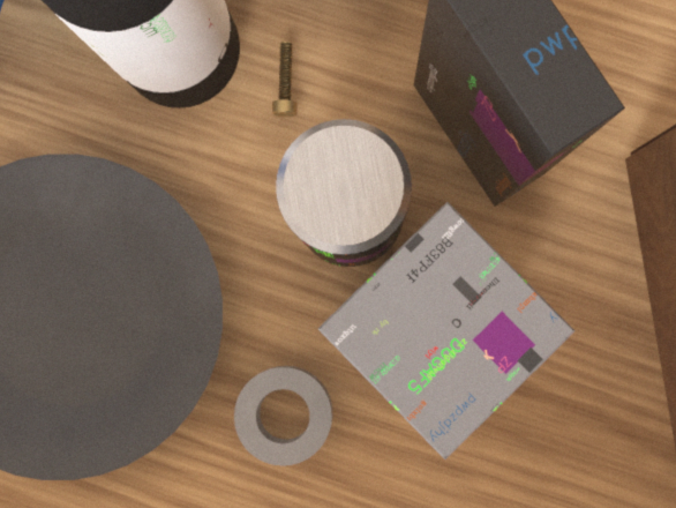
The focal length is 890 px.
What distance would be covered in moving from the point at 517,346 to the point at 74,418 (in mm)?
311

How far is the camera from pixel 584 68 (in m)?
0.373

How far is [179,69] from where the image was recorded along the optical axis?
48.6 centimetres

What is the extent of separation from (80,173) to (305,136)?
175 millimetres

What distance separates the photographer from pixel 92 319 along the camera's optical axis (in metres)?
0.549

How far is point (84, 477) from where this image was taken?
20.57 inches

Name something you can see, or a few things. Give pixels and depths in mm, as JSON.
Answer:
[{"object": "plate", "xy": [60, 316], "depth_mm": 550}, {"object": "can", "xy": [345, 191], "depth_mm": 430}, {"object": "box", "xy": [447, 330], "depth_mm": 344}]

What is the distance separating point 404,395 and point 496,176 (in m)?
0.188

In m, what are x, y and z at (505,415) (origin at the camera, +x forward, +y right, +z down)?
(0.540, 0.102, 0.098)

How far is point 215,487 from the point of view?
0.544 metres

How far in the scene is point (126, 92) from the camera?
56.2cm

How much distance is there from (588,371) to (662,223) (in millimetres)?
103

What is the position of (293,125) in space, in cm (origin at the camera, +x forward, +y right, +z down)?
(55.7, -2.8, -8.0)

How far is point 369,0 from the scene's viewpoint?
0.560 meters

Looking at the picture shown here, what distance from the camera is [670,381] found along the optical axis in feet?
1.720
